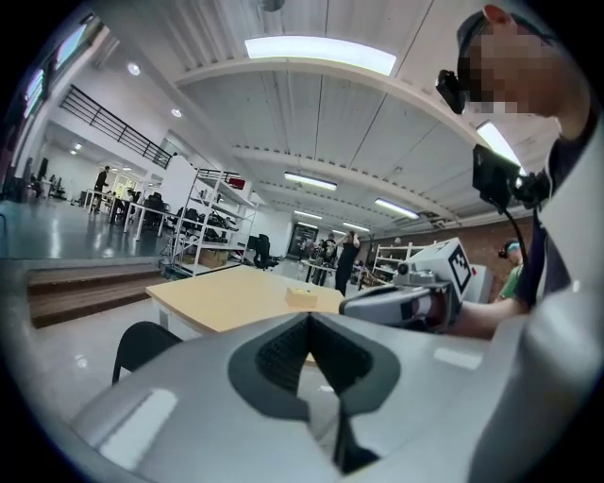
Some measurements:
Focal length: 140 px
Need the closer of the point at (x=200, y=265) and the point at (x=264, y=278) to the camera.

the point at (x=264, y=278)

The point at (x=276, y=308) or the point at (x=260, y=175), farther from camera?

the point at (x=260, y=175)

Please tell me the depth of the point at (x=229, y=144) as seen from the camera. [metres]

2.62 m

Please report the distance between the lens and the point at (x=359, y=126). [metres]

1.62 m

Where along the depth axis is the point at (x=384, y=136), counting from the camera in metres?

1.63 m

